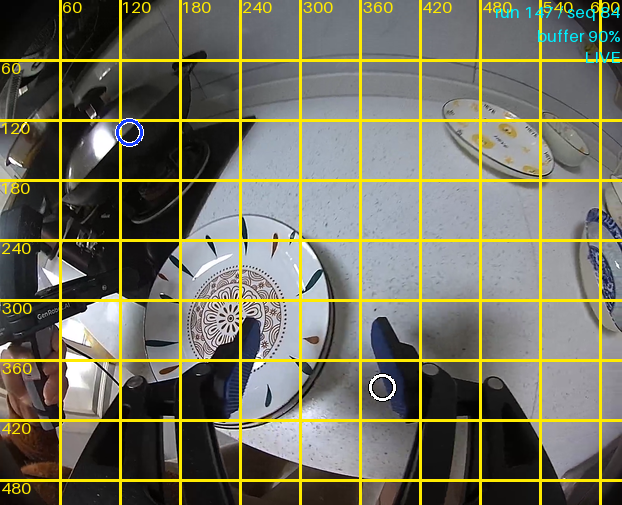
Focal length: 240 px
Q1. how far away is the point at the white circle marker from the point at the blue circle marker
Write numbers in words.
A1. forty centimetres

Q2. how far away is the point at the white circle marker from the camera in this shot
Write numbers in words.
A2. seventeen centimetres

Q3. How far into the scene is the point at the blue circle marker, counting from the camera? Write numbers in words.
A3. twenty-one centimetres

